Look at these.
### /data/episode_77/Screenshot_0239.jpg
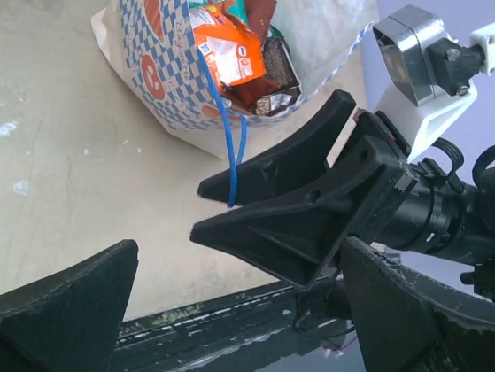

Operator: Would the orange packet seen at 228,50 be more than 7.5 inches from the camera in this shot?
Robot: Yes.
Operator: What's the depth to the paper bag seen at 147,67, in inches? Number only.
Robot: 15.6
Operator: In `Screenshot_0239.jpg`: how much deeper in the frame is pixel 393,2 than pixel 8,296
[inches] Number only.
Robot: 31.6
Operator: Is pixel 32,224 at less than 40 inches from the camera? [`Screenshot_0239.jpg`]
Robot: Yes.
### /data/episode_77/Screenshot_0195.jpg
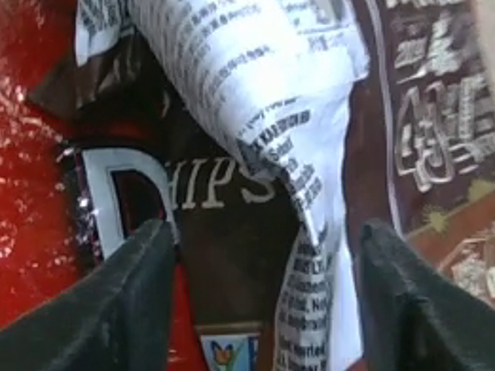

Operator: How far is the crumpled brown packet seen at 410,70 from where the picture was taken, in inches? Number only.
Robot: 7.2
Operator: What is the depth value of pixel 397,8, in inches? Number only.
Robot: 7.2
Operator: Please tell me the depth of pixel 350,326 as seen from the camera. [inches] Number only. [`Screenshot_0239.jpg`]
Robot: 28.4
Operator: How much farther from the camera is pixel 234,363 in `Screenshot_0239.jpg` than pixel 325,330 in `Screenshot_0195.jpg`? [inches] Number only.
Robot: 15.7
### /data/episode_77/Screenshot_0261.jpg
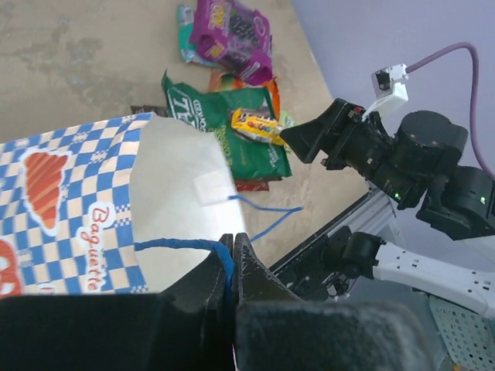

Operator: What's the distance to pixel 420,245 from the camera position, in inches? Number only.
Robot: 32.9
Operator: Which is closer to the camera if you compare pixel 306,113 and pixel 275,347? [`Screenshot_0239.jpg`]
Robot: pixel 275,347
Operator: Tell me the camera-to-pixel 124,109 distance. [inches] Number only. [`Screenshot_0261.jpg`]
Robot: 20.5
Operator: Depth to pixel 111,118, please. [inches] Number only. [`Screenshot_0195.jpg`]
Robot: 7.2
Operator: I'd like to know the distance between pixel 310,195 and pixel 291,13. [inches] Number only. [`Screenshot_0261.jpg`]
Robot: 18.8
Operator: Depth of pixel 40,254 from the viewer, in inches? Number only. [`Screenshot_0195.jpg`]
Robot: 7.2
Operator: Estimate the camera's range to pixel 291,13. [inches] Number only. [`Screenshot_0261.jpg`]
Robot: 30.6
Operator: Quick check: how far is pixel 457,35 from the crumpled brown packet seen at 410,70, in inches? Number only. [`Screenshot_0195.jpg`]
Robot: 1.3
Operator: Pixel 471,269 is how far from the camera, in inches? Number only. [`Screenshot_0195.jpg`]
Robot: 8.2
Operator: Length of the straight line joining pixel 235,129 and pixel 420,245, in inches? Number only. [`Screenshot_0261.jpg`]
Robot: 25.0
